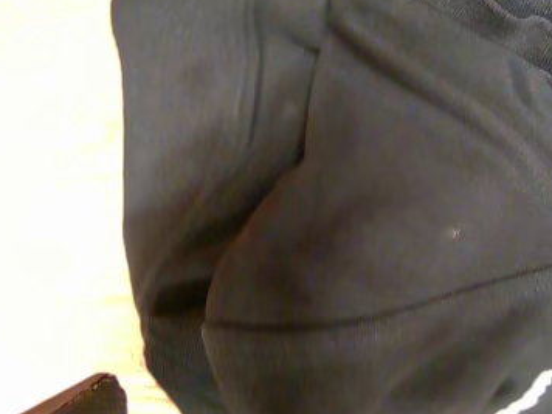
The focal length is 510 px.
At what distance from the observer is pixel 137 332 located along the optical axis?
252 mm

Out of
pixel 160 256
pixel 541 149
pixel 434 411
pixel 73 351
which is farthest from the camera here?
pixel 73 351

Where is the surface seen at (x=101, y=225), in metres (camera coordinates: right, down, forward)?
(-0.079, 0.009, 0.249)

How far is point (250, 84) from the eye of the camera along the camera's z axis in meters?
0.220

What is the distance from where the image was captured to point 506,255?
199 mm

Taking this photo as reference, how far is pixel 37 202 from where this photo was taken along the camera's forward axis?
0.255 metres

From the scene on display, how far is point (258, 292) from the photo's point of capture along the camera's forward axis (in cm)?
22.2

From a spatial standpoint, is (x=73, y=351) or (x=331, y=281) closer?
(x=331, y=281)

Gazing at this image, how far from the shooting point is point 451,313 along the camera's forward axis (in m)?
0.205

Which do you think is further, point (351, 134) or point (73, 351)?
point (73, 351)

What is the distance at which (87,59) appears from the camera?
9.44 inches

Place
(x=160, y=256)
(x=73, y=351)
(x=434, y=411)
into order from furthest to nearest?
(x=73, y=351), (x=160, y=256), (x=434, y=411)

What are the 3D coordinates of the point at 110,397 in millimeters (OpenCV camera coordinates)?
(-29, 35, 95)

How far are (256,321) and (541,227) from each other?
128 mm

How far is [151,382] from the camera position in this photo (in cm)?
25.4

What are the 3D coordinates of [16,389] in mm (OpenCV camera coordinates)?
(-129, 93, 273)

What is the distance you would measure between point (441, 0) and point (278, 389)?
17.6 centimetres

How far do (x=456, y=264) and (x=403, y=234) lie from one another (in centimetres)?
2.6

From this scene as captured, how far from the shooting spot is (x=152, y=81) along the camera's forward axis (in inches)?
9.15

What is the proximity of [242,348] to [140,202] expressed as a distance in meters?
0.081

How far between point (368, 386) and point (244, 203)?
97 millimetres

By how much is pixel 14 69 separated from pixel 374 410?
22.2cm

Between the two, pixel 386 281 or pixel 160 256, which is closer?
pixel 386 281
